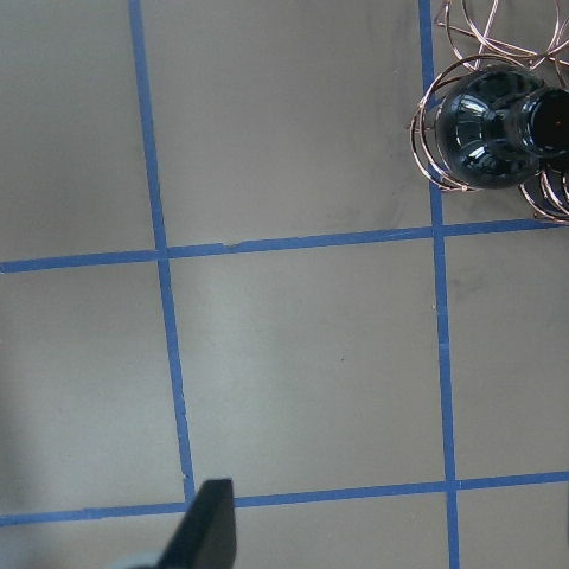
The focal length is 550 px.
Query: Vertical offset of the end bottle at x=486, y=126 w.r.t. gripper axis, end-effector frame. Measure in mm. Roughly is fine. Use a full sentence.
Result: The gripper-frame vertical offset from the gripper line to the end bottle at x=486, y=126 comes out to 131 mm up.
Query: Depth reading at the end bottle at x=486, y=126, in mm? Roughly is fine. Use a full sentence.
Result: The distance from the camera to the end bottle at x=486, y=126 is 296 mm.
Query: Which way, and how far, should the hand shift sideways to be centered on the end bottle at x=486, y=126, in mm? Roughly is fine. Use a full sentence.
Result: The lateral offset of the end bottle at x=486, y=126 from the gripper fingertips is 58 mm right.
